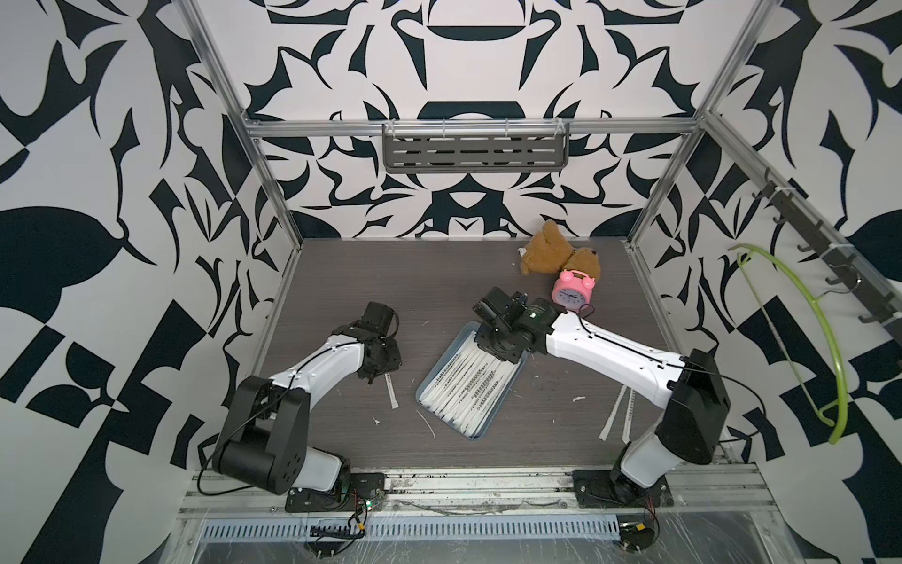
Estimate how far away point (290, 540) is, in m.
0.71
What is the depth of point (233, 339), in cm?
92.9
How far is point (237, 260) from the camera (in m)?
0.94
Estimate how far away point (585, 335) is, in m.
0.53
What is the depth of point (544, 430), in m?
0.84
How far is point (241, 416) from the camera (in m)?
0.45
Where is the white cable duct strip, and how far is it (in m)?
(367, 528), 0.715 m
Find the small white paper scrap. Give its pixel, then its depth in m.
(428, 423), 0.850 m
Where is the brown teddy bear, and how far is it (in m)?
(550, 251), 1.079 m
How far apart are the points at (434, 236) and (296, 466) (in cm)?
89.9
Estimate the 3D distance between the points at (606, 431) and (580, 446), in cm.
7.6
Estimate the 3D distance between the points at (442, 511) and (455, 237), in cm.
82.2
